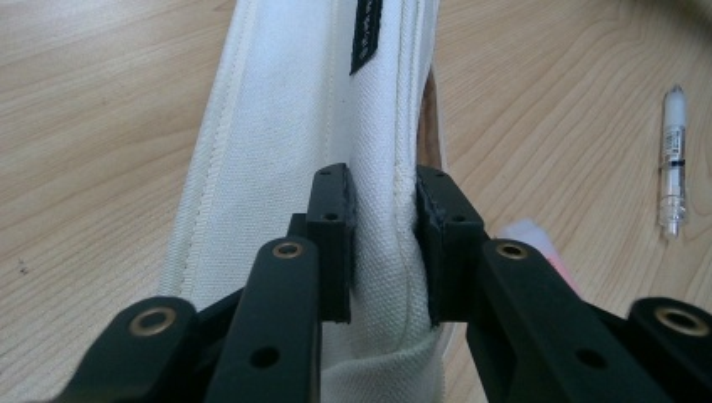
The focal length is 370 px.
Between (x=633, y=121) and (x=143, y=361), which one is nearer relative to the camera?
(x=143, y=361)

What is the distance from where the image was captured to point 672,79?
0.968 ft

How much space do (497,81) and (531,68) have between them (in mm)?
37

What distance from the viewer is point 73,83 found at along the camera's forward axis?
6.60 inches

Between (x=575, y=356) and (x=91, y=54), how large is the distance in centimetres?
22.4

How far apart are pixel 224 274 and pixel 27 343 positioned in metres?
0.066

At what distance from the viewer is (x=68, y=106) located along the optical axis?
0.162 m

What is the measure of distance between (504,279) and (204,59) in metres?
0.188

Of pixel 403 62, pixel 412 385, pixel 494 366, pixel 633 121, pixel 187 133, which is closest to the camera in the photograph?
pixel 494 366

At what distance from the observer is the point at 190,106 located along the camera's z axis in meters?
0.177

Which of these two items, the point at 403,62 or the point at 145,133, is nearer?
the point at 403,62

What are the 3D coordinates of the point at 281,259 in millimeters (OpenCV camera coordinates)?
(-15, 11, 71)

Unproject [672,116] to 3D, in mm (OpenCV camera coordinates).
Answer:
(226, -61, 258)

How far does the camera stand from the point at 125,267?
13.9 cm

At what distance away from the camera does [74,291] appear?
132 millimetres

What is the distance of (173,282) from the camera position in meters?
0.135

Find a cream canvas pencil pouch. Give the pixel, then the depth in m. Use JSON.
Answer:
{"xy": [311, 118], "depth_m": 0.176}

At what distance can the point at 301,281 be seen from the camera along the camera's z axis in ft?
0.215
